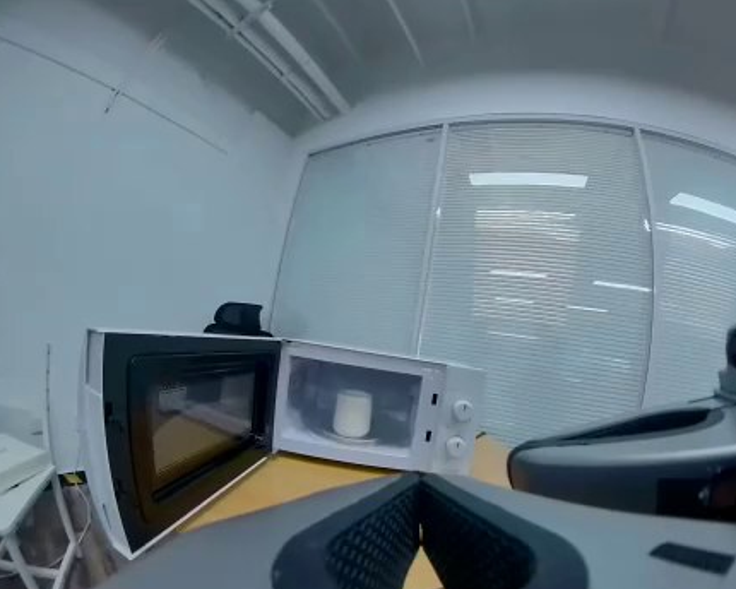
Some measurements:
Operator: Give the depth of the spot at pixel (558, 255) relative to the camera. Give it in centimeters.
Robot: The camera is 103.4 cm from the spot at pixel (558, 255).
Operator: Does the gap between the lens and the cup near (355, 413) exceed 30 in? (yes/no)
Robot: No.
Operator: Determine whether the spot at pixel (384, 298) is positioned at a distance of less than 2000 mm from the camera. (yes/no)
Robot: Yes.
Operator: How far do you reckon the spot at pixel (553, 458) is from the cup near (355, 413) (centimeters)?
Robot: I'd say 52.9 cm.
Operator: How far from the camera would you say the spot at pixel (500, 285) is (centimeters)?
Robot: Roughly 115.4 cm.
